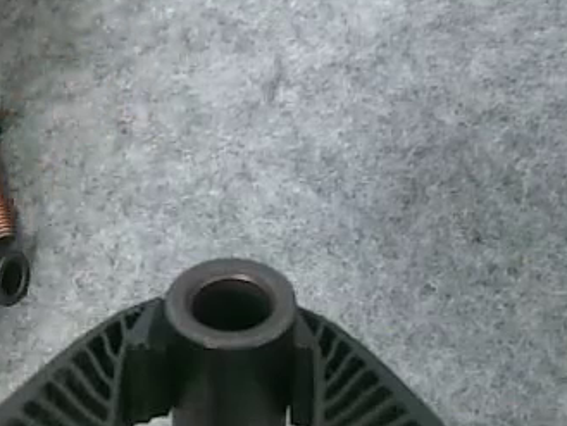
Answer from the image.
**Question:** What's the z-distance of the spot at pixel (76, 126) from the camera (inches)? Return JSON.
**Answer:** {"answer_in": 10}

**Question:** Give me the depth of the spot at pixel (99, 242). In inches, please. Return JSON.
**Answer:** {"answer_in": 10}

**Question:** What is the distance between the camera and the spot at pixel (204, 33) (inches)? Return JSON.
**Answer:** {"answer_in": 10}

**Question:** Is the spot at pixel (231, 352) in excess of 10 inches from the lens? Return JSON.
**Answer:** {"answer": false}

